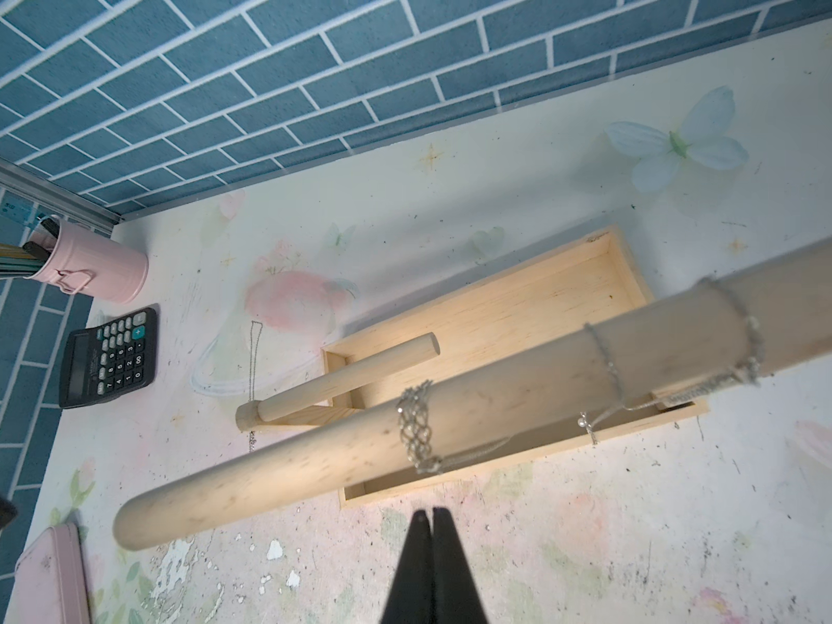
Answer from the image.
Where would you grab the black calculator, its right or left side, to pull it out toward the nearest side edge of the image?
left
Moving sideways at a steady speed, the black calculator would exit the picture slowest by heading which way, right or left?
right
